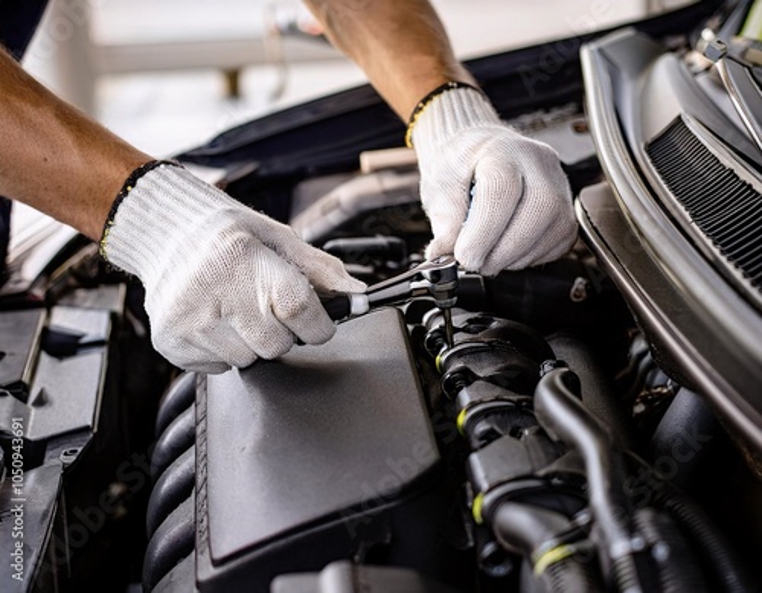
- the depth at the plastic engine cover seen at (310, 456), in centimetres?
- 113.5 cm
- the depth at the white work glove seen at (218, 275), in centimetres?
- 123.7 cm
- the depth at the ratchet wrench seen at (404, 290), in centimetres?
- 130.6 cm
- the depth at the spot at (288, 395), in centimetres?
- 121.7 cm
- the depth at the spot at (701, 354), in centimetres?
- 108.3 cm
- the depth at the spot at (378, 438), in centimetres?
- 113.7 cm
